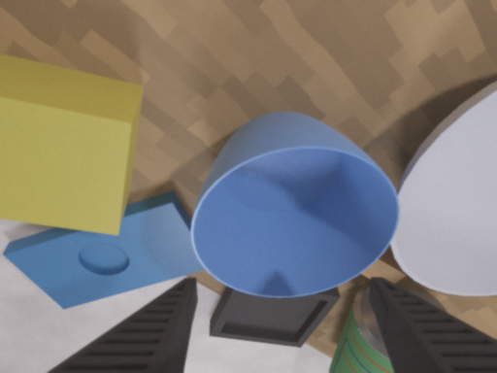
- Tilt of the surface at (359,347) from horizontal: 69 deg
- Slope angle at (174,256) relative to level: 0 deg
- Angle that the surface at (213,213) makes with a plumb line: 16 deg
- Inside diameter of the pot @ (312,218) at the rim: 10.0 centimeters
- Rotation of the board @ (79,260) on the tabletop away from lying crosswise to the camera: 19 deg
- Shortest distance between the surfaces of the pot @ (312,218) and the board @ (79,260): 2.6 centimeters
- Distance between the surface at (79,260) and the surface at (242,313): 13.4 centimeters
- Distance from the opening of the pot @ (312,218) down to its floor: 5.6 centimeters
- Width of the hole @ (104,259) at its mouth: 3.3 centimeters
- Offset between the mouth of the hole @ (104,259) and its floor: 0.5 centimeters
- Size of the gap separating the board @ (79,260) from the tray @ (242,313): 2.0 centimeters
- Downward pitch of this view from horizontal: 51 deg
